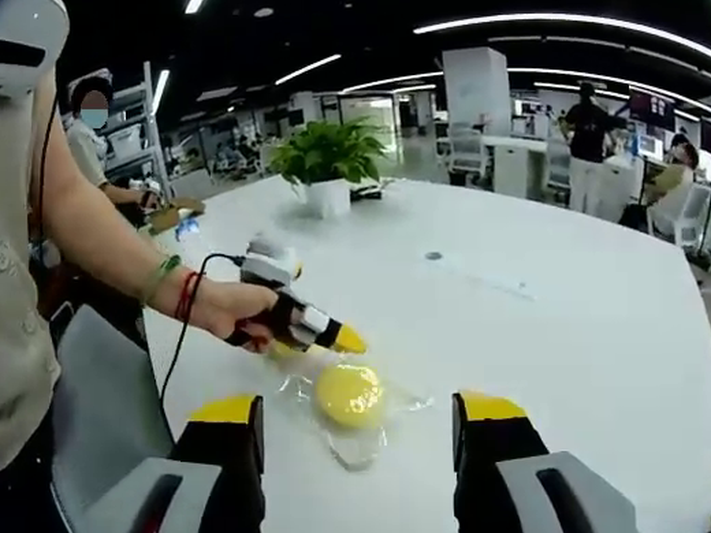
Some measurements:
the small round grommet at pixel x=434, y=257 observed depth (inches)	24.8
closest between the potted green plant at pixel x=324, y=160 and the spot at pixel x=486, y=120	potted green plant at pixel x=324, y=160
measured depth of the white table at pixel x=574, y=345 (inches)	13.1
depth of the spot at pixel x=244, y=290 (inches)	12.1
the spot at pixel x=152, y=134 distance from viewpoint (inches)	67.0
